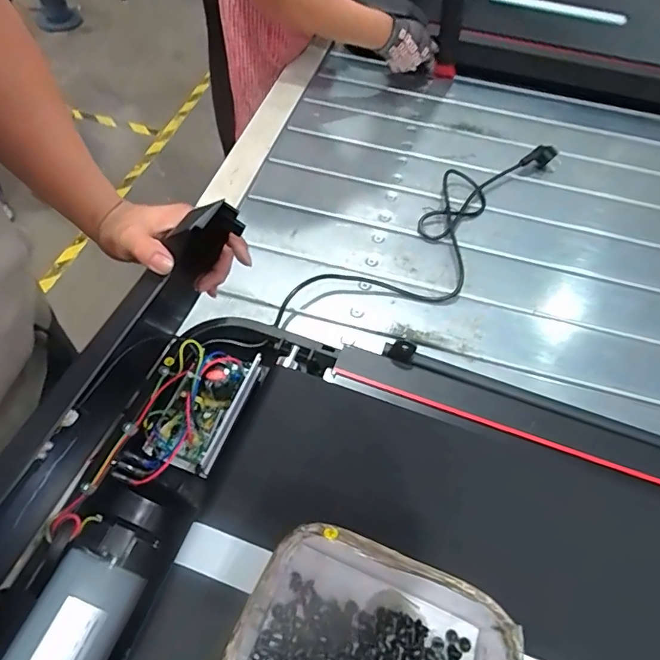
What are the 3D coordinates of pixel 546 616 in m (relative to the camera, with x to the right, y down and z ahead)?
(0.240, 0.316, 0.527)

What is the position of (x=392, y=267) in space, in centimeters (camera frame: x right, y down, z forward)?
(9.6, -9.5, 72.4)

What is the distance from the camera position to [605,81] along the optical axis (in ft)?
3.616

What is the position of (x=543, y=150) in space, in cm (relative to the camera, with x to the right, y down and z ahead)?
(39.8, -33.4, 88.9)

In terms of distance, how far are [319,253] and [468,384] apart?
30.9 centimetres

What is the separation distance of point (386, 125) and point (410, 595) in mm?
847

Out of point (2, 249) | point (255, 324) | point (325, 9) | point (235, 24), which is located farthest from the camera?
point (235, 24)

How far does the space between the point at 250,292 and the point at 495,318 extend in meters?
0.352

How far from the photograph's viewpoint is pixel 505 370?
63.9cm

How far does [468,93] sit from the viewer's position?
104.8 centimetres

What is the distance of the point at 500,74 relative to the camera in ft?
3.684

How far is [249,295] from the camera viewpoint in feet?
2.205

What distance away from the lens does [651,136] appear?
1050 millimetres

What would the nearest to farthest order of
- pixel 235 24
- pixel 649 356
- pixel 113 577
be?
pixel 113 577, pixel 649 356, pixel 235 24

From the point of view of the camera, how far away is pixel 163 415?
0.497 meters

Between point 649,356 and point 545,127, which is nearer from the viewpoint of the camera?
point 649,356

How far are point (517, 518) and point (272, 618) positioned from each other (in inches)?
11.50

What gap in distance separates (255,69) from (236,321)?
728mm

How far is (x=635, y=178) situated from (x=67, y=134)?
0.995m

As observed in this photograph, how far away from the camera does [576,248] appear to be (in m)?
0.801

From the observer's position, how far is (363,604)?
394mm

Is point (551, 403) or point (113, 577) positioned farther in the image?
point (551, 403)

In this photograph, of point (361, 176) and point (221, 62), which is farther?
point (221, 62)
